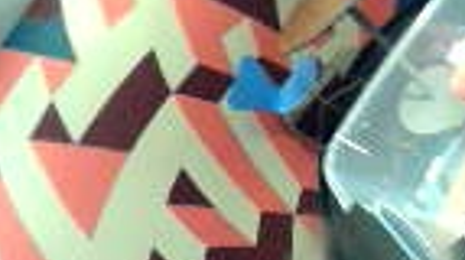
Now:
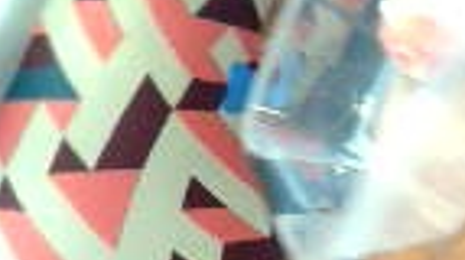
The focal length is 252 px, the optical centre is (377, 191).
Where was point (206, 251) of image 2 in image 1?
[188, 254]
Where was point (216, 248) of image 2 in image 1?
[199, 252]
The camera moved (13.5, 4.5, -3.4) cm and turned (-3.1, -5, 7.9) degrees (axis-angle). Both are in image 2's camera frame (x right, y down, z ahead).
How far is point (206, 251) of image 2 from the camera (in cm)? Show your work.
Match in image 1: (188, 254)
Lens distortion: too large to triangulate
Estimated depth ~ 119.9 cm
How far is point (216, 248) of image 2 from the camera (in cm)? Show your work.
Match in image 1: (199, 252)
Lens distortion: too large to triangulate
Estimated depth ~ 125.4 cm
